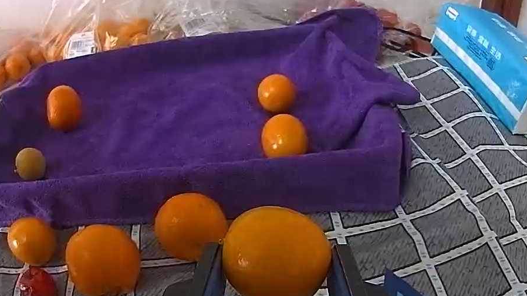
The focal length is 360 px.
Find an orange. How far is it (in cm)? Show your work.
Position in the image: (274, 254)
Endpoints: (227, 233), (322, 281)
Apparent size = √((322 − 227)² + (281 − 233)²) = 106 px
True size ≈ 3.1 cm
Distance from the camera = focal length × true size / apparent size = 360 × 3.1 / 106 = 10.5 cm
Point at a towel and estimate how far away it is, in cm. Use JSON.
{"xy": [174, 119], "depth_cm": 29.4}
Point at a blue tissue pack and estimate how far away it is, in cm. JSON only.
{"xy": [509, 71], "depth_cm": 25.3}
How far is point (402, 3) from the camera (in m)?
0.414
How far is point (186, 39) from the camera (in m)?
0.352
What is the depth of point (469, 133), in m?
0.258
